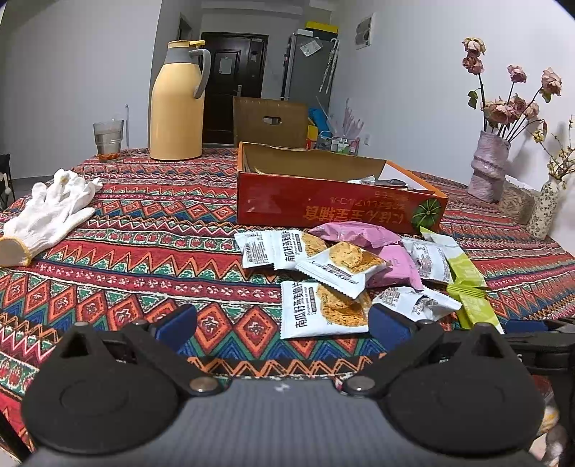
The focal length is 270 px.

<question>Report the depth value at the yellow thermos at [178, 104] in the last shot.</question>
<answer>Roughly 0.536 m</answer>
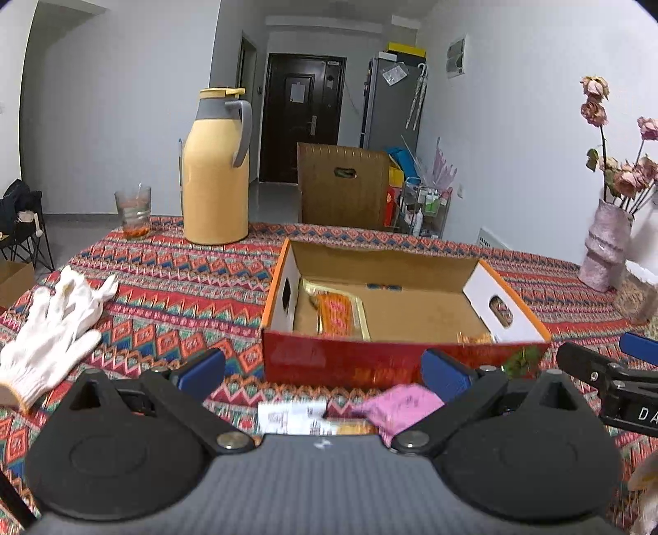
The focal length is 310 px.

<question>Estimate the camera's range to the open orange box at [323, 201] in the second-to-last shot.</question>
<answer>Roughly 0.341 m</answer>
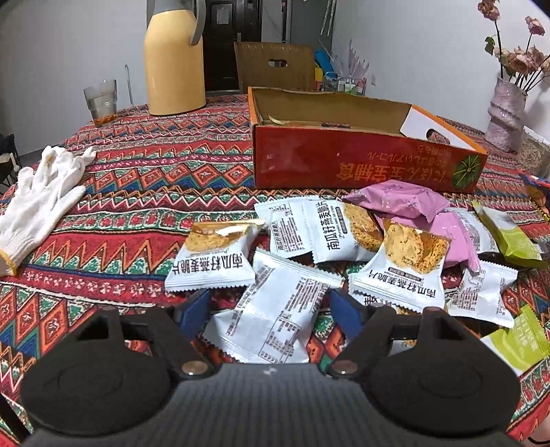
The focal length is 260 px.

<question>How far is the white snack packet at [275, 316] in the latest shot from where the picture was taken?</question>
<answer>Roughly 0.133 m</answer>
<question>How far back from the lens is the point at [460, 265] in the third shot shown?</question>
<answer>Roughly 0.179 m</answer>
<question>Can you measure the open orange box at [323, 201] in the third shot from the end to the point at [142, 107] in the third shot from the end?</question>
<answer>Roughly 2.738 m</answer>
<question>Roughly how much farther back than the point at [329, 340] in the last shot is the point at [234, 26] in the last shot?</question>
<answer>Roughly 3.303 m</answer>
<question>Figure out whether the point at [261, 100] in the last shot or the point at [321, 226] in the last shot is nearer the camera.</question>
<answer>The point at [321, 226] in the last shot</answer>
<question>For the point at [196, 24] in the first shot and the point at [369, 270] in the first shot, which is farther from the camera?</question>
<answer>The point at [196, 24] in the first shot</answer>
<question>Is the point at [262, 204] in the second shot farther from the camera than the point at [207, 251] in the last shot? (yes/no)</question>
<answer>Yes</answer>
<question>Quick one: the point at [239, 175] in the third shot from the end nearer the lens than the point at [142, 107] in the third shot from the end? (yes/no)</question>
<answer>Yes</answer>
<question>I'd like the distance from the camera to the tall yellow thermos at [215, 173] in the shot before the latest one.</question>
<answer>Roughly 0.523 m</answer>
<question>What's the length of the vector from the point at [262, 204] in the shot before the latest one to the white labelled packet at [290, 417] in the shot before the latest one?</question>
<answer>Roughly 3.571 m</answer>
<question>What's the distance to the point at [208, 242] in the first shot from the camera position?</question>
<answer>Roughly 0.296 m</answer>
